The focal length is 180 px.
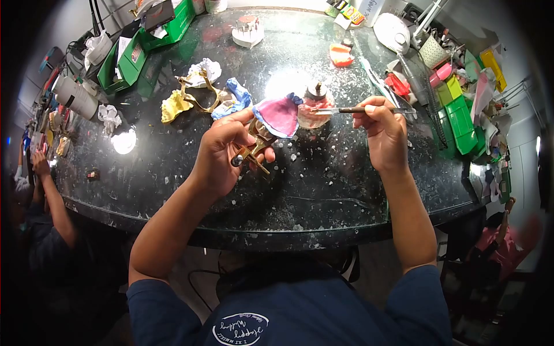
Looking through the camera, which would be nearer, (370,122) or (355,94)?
(370,122)

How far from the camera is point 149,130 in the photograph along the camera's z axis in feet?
0.891

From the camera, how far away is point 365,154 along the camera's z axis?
0.298 m

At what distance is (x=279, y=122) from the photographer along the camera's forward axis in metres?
0.227

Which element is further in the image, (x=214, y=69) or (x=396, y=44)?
(x=396, y=44)

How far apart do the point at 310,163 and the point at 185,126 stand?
0.230 meters

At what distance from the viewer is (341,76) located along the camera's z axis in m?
0.322

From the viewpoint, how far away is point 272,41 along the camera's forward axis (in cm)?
32.6

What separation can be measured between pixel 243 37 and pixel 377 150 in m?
0.343

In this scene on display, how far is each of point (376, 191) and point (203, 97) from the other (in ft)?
1.196

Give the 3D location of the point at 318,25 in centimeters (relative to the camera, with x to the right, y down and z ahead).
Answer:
(9.8, -38.3, 35.2)

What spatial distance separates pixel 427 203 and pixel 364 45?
43.0 centimetres

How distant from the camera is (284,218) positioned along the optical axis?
0.270 meters

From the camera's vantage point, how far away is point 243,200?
26.9 centimetres

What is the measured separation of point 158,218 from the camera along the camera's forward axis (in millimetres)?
191

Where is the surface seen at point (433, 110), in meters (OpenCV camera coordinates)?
(0.430, -0.168, 0.345)

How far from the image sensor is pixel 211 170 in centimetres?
17.4

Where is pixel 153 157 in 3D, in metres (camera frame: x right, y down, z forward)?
(-0.237, -0.022, 0.266)

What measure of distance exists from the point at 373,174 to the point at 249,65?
320 mm

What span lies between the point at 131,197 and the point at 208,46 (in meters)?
0.369
